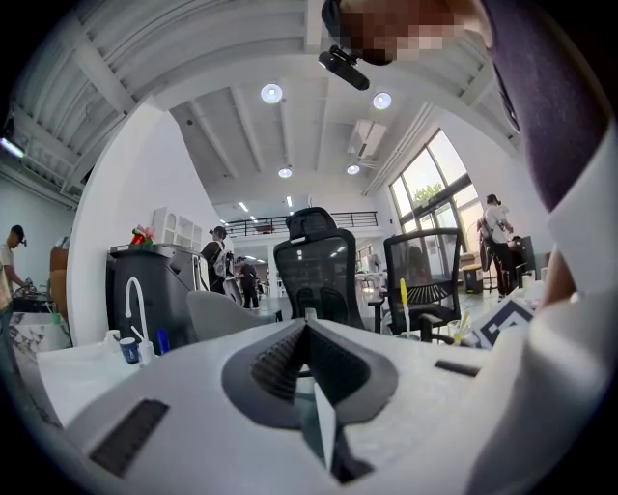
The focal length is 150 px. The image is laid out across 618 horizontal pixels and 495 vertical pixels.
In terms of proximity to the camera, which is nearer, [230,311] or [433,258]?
[230,311]

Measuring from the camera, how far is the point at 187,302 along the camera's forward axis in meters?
0.503

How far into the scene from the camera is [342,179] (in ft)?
20.670

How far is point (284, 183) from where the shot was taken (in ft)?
19.807

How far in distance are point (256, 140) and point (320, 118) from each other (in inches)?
94.42

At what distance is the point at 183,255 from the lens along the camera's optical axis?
2.527 ft

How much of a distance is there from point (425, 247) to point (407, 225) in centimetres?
536.6

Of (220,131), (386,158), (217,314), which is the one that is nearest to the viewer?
(217,314)

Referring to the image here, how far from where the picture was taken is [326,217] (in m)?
0.735

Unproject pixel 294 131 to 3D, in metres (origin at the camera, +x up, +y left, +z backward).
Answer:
(4.057, 0.476, -4.272)

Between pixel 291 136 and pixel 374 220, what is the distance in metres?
4.914

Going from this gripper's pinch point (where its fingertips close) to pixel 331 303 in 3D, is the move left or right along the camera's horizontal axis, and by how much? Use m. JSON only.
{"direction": "right", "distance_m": 0.113}

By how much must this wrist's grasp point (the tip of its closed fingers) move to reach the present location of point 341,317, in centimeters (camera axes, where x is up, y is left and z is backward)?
(-30.6, -16.3, -57.8)

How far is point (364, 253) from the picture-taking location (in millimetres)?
6914

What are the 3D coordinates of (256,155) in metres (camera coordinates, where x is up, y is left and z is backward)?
(3.589, 1.999, -4.945)

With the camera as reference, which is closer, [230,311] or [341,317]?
[230,311]

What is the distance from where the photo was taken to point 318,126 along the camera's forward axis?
4.148 m

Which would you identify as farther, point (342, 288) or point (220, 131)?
point (220, 131)

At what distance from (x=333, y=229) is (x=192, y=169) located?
3259 millimetres

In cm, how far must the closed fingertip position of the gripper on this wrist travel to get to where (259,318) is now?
58.8

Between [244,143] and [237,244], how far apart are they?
12.913ft

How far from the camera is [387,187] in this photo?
17.746 ft

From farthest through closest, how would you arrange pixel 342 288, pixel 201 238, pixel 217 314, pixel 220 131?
pixel 220 131
pixel 201 238
pixel 342 288
pixel 217 314

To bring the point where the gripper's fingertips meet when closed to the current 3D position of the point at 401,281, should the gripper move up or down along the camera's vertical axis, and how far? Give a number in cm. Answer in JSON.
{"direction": "down", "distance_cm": 5.1}

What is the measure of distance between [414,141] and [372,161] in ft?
5.966

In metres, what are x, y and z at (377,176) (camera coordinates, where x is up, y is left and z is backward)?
(2.871, -2.813, -5.233)

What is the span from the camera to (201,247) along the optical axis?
242.4cm
